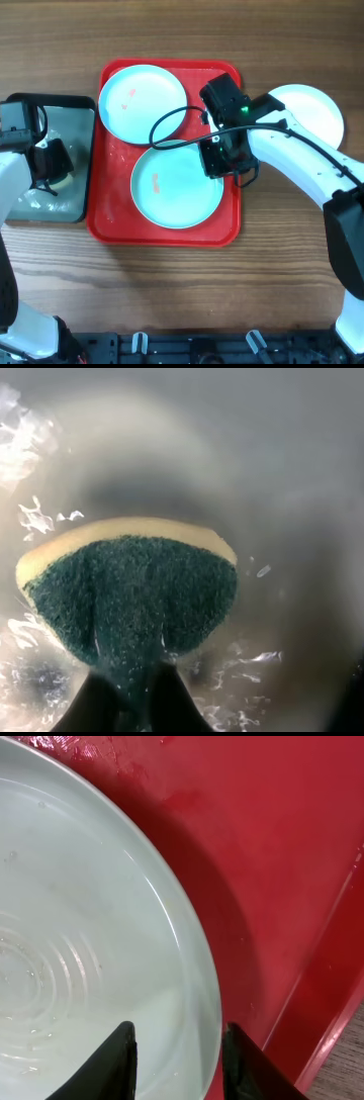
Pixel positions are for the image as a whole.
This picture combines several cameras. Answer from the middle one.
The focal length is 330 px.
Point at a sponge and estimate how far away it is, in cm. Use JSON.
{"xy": [131, 600], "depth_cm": 8.5}
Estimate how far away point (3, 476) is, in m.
0.097
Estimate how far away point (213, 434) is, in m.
0.100
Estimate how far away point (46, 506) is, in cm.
9.9
